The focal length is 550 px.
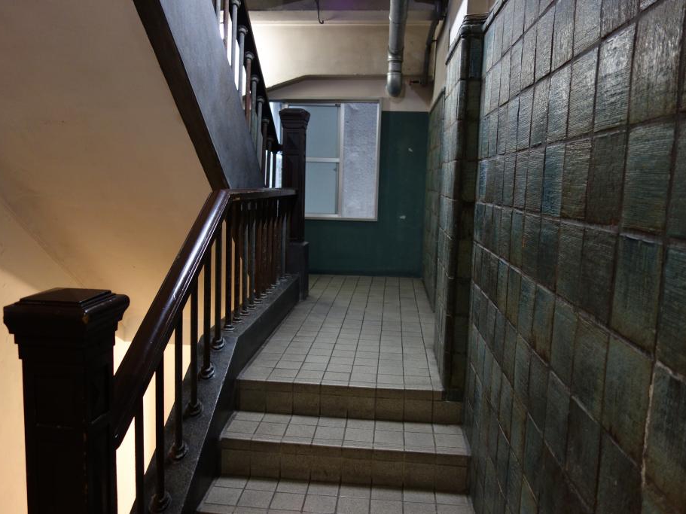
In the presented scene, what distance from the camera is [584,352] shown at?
1167mm

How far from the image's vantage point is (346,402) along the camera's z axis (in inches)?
110

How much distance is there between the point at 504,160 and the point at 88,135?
2.27 meters

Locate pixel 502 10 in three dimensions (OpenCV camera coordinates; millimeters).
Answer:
(581, -898, 2039)

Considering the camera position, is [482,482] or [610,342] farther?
[482,482]

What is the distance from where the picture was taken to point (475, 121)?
2.48m

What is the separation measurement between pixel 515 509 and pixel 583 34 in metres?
1.30

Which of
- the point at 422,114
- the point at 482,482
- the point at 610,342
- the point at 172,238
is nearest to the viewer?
the point at 610,342

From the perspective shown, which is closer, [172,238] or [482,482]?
[482,482]

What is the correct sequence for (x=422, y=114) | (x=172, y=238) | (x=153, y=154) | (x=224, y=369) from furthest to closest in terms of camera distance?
(x=422, y=114) > (x=172, y=238) > (x=153, y=154) > (x=224, y=369)

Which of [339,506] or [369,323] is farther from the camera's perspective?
[369,323]

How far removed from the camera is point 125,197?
3544 millimetres

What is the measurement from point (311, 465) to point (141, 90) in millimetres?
1982

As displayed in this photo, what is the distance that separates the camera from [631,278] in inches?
38.5

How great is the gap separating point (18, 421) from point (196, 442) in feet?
6.99

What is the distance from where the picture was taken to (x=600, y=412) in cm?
109

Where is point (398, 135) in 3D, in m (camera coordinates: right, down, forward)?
(0.61, -1.34, 6.10)

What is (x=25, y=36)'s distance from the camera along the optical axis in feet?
8.02

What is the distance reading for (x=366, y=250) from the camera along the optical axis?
6306 millimetres

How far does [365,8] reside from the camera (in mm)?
5558

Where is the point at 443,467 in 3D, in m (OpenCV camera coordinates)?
(0.45, 0.93, 2.47)

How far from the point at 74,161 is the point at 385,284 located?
131 inches

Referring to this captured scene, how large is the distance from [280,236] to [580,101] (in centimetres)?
311
